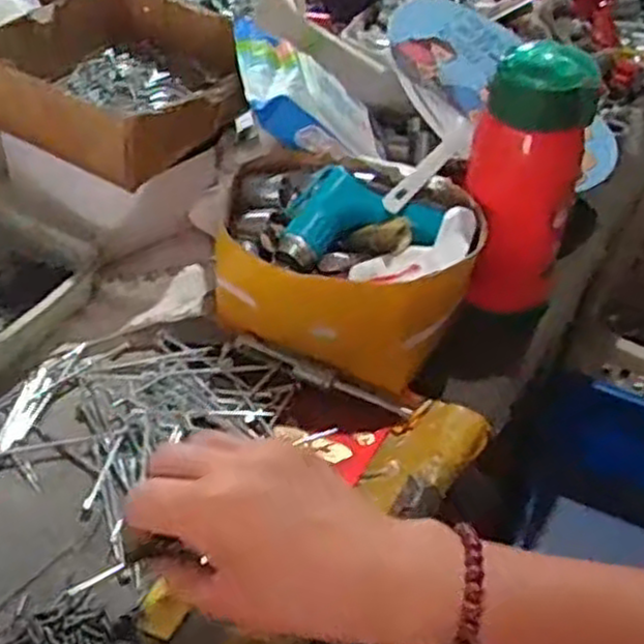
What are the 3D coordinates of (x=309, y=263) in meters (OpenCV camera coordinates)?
(-0.008, -0.040, 0.543)

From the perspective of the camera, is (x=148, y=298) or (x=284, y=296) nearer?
(x=284, y=296)

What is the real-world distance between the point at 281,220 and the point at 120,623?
282 mm

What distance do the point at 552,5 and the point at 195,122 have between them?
504 mm

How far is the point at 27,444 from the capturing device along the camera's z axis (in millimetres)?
519

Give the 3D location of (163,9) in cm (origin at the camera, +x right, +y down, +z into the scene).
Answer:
(-13.5, -26.7, 68.7)

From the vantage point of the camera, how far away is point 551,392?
1.013m

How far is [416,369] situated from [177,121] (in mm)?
247

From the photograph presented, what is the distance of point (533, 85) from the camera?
1.737 feet

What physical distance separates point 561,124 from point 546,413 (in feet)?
1.905

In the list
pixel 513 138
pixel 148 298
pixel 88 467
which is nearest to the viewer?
pixel 88 467

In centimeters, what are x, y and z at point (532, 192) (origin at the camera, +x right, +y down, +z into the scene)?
(15.3, -9.4, 57.6)

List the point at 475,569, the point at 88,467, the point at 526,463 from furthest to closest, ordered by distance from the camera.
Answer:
the point at 526,463, the point at 88,467, the point at 475,569

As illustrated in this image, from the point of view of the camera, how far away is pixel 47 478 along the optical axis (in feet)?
1.648

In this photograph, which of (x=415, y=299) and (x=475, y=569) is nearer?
(x=475, y=569)

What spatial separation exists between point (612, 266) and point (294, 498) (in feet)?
5.381

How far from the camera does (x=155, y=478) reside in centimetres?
36.9

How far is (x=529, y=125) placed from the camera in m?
0.548

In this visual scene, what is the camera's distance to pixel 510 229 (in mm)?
604

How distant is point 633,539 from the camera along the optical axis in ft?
3.541

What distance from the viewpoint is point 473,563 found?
1.170 feet

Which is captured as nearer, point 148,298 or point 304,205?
point 304,205

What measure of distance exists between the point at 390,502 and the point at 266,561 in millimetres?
162
